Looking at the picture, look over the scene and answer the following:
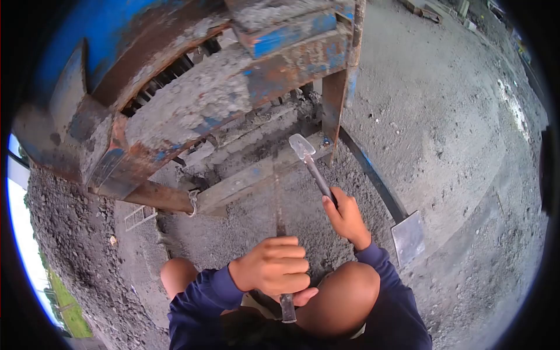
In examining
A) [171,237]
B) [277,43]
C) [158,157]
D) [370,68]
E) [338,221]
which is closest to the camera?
[277,43]

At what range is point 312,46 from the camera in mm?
154

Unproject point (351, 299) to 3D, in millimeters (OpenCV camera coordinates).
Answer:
(113, 207, 216)

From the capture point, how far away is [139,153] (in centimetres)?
16.6

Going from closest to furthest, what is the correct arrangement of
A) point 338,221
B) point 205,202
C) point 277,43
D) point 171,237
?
1. point 277,43
2. point 338,221
3. point 205,202
4. point 171,237

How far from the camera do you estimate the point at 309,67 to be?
0.590ft

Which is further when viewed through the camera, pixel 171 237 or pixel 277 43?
pixel 171 237

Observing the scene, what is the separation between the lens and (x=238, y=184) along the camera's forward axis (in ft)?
1.483

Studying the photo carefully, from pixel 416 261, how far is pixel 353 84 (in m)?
0.703

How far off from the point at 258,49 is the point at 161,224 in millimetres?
865

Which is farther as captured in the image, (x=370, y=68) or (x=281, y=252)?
(x=370, y=68)

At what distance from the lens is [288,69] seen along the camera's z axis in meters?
0.172

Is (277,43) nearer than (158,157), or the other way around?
(277,43)

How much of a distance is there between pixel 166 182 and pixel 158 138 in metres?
0.827

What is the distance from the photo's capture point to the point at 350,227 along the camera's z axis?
0.325 meters

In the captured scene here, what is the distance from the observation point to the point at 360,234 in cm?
32.1

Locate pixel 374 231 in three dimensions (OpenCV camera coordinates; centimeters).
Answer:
(33.6, 21.8, 55.9)

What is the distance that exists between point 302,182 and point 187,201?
0.399m

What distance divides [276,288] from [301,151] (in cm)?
22.5

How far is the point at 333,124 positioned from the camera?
14.51 inches

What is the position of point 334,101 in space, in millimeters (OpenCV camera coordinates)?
(97, -128, 301)

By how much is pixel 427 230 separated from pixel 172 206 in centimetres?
88.2

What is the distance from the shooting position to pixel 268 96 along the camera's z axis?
0.196m
